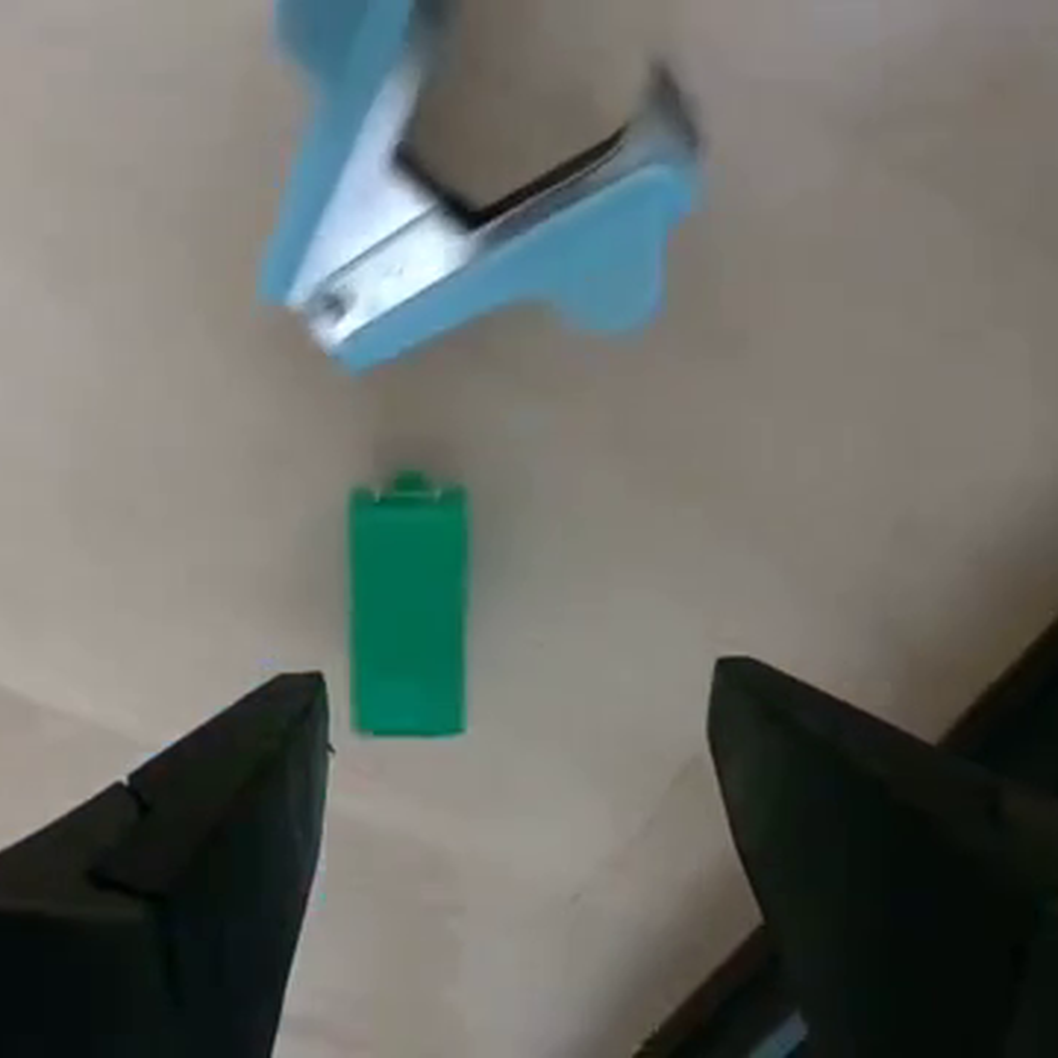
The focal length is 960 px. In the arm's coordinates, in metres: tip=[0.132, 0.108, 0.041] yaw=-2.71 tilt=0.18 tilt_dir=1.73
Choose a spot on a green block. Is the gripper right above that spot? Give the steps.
Green block: pixel (404, 515)
Where the gripper would land: (508, 501)
Error right in the image ≈ -0.015 m
Error up in the image ≈ 0.004 m
Image right, in the arm's axes = (cos(yaw), sin(yaw)) = (cos(-2.71), sin(-2.71)) = (-0.908, -0.418)
Image up, in the arm's axes = (-sin(yaw), cos(yaw)) = (0.418, -0.908)
Move = error right × image right + error up × image up = -0.015 × (-0.908, -0.418) + 0.004 × (0.418, -0.908) = (0.015, 0.003) m
Goal = tip + move = (0.132, 0.108) + (0.015, 0.003) = (0.147, 0.111) m
Distance to move = √(0.015² + 0.003²) = 0.015 m
Lined up (within 0.02 m)? 0.015 < 0.02, so yes
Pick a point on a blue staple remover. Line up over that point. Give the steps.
Blue staple remover: pixel (398, 263)
Where the gripper would land: (508, 501)
Error right in the image ≈ -0.015 m
Error up in the image ≈ 0.041 m
Image right, in the arm's axes = (cos(yaw), sin(yaw)) = (cos(-2.71), sin(-2.71)) = (-0.908, -0.418)
Image up, in the arm's axes = (-sin(yaw), cos(yaw)) = (0.418, -0.908)
Move = error right × image right + error up × image up = -0.015 × (-0.908, -0.418) + 0.041 × (0.418, -0.908) = (0.031, -0.031) m
Goal = tip + move = (0.132, 0.108) + (0.031, -0.031) = (0.163, 0.077) m
Distance to move = √(0.031² + (-0.031)²) = 0.044 m
Lined up before the move (within 0.02 m)? 0.044 ≥ 0.02, so no
